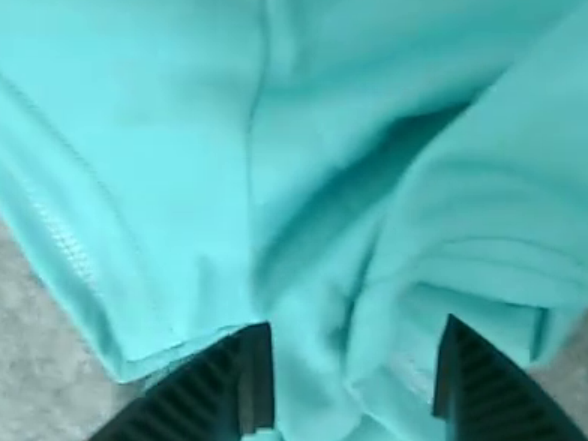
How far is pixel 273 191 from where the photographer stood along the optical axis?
192 millimetres

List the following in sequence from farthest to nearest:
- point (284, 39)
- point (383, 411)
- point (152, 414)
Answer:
point (383, 411) > point (284, 39) > point (152, 414)

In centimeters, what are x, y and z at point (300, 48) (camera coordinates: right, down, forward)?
(0.2, -4.5, 17.9)

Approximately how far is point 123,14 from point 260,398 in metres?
0.110

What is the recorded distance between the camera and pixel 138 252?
0.658ft

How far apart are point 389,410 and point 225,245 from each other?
70 mm

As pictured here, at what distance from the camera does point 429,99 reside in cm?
18.1

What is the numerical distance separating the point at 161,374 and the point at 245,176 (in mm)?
69

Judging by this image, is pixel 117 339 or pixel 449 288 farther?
pixel 117 339

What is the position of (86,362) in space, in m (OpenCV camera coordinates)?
(-0.065, 0.044, 0.213)

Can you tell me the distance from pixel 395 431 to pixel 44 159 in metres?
0.130

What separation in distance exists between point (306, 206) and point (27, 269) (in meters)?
0.085

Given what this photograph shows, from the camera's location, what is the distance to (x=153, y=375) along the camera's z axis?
212 millimetres

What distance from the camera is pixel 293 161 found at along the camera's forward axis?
189mm

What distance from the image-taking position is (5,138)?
0.629 feet

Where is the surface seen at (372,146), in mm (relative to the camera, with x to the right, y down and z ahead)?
(22, -20, 186)

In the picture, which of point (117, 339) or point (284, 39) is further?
point (117, 339)

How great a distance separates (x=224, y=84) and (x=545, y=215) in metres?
0.092

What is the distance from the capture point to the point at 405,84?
0.180 meters

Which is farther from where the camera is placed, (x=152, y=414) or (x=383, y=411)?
(x=383, y=411)

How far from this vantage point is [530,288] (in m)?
0.181

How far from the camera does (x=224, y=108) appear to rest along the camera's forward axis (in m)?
0.186

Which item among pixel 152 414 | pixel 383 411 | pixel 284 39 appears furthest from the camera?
pixel 383 411
